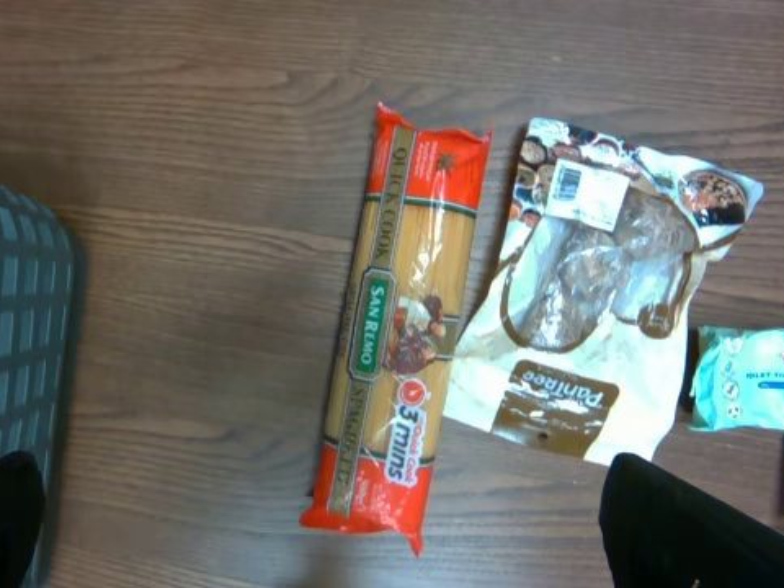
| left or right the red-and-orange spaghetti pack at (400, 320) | right |
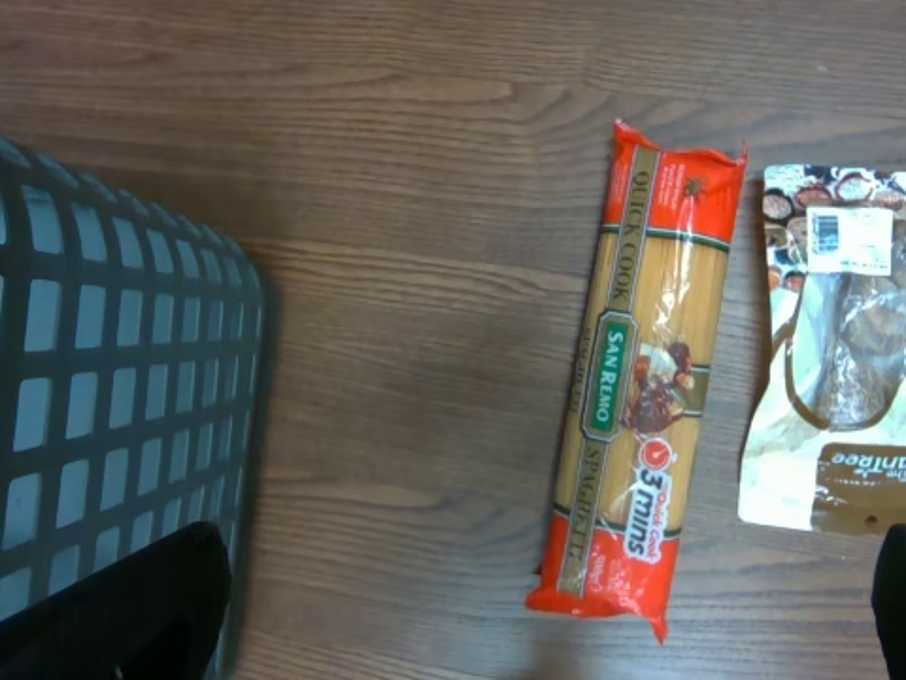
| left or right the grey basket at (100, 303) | left |
